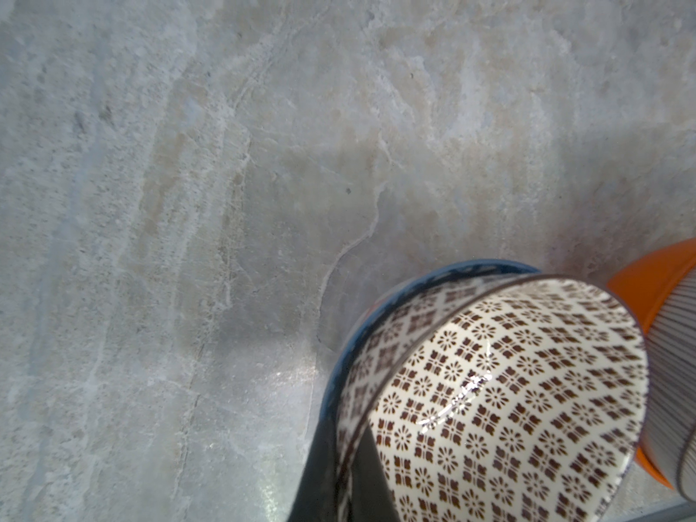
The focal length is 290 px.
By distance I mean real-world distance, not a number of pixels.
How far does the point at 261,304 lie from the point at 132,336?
0.062m

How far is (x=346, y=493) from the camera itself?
66 mm

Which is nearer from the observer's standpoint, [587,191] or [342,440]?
[342,440]

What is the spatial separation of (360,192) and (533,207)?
0.100 m

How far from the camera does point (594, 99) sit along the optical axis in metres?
0.167

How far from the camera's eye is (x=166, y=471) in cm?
14.7

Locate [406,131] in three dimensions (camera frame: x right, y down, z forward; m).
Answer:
(0.029, -0.061, 0.150)

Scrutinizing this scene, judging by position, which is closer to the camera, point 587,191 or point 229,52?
point 229,52

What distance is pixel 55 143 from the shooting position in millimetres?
123

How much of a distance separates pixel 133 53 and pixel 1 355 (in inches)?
5.51

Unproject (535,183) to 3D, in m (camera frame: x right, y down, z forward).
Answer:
(0.104, -0.040, 0.167)

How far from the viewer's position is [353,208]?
0.150m

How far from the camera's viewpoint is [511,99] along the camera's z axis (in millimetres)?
158

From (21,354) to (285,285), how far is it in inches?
4.83

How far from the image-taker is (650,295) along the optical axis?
125 mm

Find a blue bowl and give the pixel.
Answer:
(450, 271)

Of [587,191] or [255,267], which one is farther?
[587,191]

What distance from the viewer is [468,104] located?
0.154 m
